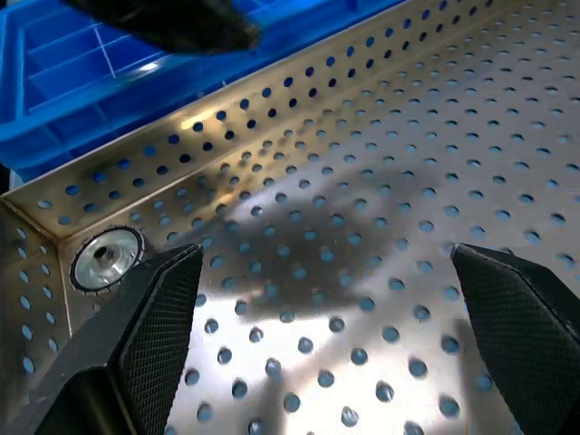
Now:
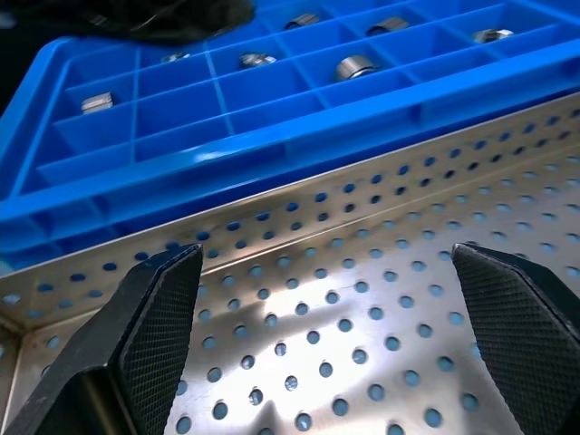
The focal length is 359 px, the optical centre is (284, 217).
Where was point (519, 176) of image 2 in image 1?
[446, 46]
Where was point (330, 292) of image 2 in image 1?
[311, 154]
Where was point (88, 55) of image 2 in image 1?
[40, 19]
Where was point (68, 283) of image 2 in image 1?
[88, 186]
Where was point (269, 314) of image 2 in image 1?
[266, 180]
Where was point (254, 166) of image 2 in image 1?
[228, 60]
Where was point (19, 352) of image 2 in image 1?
[58, 256]
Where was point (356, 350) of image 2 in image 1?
[341, 185]
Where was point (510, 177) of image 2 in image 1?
[439, 48]
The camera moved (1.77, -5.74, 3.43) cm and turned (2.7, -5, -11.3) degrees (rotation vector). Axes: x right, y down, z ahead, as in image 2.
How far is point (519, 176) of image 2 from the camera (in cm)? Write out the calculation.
Match in image 1: (446, 46)
Lens distortion: small
With the camera's turn undone = (446, 46) rotated by (-2.7, 5, 11.3) degrees = (512, 97)
Shift in y = 97 - 176 = -79 px
Pixels from centre = 97 - 217 = -120 px
Depth = (focal length × move down - pixels from centre × move ahead) / shift = (359 × (-5.74) - (-120) × 3.43) / (-79) = (-2060.66 - (-411.6)) / (-79) = -1649.06 / (-79) = 20.9 cm
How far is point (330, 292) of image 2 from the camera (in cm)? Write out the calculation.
Match in image 1: (311, 154)
Lens distortion: small
With the camera's turn undone = (311, 154) rotated by (-2.7, 5, 11.3) degrees = (353, 180)
Shift in y = 180 - 292 = -112 px
Pixels from centre = 180 - 217 = -37 px
Depth = (focal length × move down - pixels from centre × move ahead) / shift = (359 × (-5.74) - (-37) × 3.43) / (-112) = (-2060.66 - (-126.91)) / (-112) = -1933.75 / (-112) = 17.3 cm
